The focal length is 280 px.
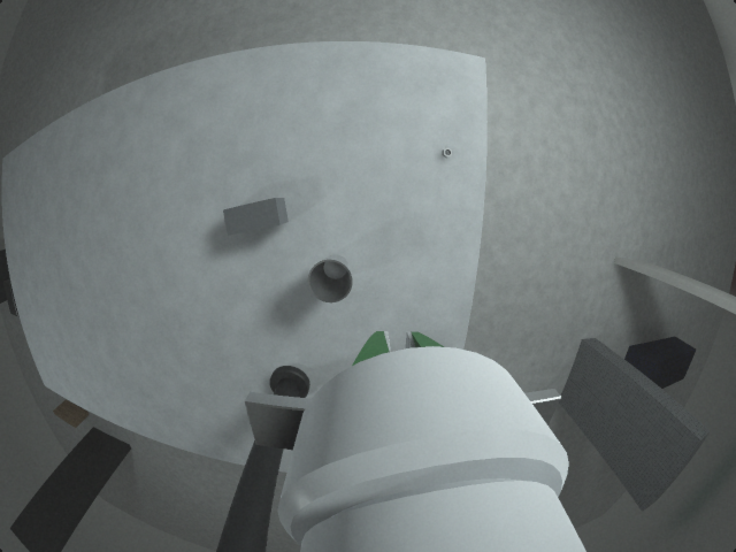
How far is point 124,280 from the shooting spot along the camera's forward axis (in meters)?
0.52

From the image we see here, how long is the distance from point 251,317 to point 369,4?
1424 millimetres

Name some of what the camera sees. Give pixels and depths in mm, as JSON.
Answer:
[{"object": "block", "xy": [255, 215], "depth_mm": 442}, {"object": "cup", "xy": [330, 278], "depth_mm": 522}]

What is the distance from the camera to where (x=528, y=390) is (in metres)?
1.46

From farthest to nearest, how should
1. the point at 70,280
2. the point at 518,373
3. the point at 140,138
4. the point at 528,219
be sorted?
1. the point at 518,373
2. the point at 528,219
3. the point at 70,280
4. the point at 140,138

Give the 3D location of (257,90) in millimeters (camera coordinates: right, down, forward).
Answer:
(-209, -350, 429)

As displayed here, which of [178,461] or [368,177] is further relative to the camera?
[178,461]

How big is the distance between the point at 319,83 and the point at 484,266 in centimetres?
107.5

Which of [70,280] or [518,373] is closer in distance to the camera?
[70,280]

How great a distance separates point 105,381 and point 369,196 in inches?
39.87

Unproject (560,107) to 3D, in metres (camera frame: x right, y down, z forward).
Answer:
(0.974, -0.852, 1.030)

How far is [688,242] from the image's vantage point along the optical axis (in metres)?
1.22

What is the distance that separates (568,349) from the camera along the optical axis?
1.39 m

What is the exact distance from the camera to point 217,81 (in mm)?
418

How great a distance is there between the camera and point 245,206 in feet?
1.44

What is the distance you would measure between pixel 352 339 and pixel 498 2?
5.650 ft

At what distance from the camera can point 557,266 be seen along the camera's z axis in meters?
1.25

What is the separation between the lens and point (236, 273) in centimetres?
52.4
